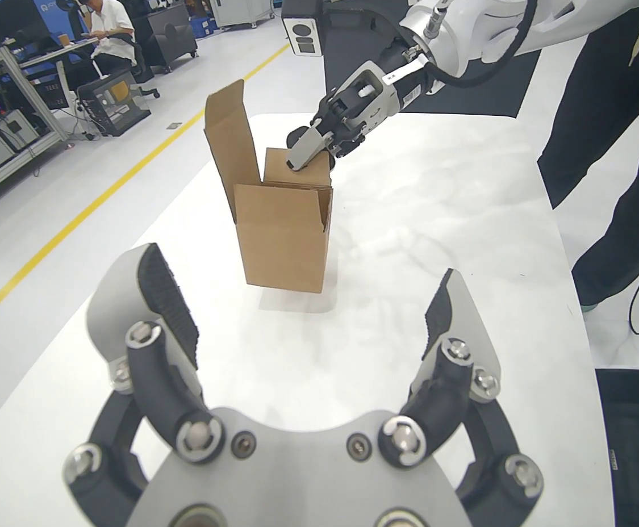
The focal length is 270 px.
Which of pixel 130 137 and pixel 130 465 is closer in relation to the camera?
pixel 130 465

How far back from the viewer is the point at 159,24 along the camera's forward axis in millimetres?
2982

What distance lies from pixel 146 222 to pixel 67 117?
2.098 meters

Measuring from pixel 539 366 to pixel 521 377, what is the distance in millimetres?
23

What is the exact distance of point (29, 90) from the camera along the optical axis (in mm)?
1820

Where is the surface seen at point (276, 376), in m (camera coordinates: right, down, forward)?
(-0.044, 0.116, 0.278)

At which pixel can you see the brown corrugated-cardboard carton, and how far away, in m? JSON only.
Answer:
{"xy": [283, 237], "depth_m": 0.236}

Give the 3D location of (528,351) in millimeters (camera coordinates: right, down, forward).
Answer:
(203, 85, 268)

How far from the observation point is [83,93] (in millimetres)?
1959

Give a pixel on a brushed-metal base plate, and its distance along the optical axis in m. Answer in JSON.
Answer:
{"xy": [298, 493], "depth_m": 0.055}

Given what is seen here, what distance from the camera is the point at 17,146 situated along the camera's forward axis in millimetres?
1837

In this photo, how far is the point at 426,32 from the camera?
227 millimetres

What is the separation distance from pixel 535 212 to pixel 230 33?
5909 mm

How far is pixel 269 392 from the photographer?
0.269 meters

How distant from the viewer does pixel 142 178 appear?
5.672 ft

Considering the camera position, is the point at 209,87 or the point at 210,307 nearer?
the point at 210,307

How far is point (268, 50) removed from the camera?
11.027ft

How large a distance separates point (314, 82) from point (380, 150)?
8.127 feet

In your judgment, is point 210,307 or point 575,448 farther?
point 210,307
